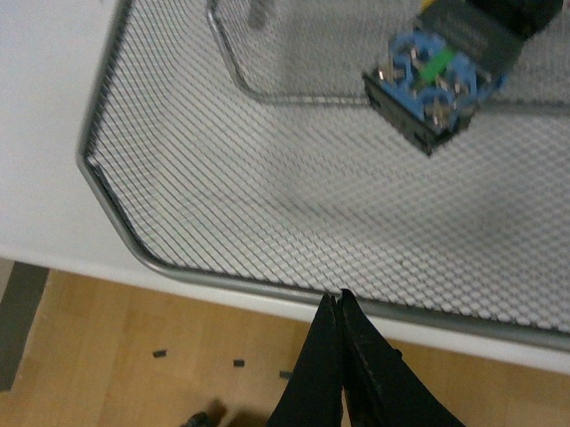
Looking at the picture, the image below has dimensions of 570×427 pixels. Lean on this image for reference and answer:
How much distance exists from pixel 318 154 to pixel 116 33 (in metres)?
0.138

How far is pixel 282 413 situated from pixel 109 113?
0.140 m

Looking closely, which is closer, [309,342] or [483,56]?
[309,342]

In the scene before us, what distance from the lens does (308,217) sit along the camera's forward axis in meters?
0.250

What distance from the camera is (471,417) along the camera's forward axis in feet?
2.643

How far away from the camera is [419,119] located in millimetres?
128

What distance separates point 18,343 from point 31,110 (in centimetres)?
90.5

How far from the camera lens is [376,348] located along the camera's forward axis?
7.8 centimetres

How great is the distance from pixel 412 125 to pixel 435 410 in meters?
0.098

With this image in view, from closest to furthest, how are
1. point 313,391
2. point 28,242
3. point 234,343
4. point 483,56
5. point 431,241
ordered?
point 313,391 → point 483,56 → point 431,241 → point 28,242 → point 234,343

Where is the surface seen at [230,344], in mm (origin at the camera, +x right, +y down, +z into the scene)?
(-125, 305, 918)

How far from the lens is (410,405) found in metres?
0.064

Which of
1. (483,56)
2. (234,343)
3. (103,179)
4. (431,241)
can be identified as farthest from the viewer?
(234,343)

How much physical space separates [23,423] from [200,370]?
0.496 m

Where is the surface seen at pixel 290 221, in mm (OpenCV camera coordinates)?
(4, 5, 252)

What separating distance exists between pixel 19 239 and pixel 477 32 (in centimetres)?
34.2

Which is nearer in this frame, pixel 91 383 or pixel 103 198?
pixel 103 198

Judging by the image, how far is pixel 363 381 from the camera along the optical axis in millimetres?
75

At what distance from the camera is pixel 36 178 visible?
32.3 cm

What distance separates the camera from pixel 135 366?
3.143 ft

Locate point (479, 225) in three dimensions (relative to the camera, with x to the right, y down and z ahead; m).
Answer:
(0.109, 0.007, 0.221)

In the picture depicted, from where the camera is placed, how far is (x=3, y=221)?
1.061ft

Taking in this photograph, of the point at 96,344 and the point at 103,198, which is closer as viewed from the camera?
the point at 103,198
